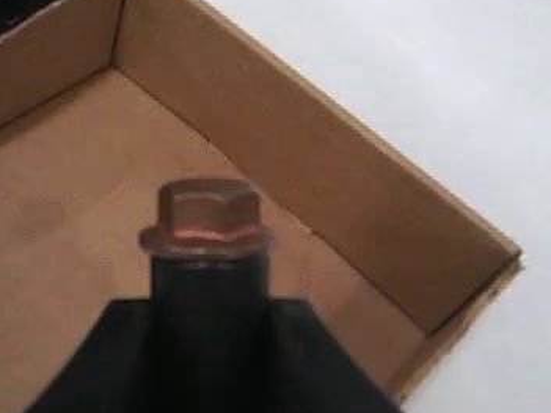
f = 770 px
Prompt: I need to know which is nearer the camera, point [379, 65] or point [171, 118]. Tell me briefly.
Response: That would be point [171, 118].

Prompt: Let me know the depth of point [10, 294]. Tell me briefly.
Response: Close to 8.3in.

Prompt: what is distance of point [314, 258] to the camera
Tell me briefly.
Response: The camera is 9.8in from point [314, 258].

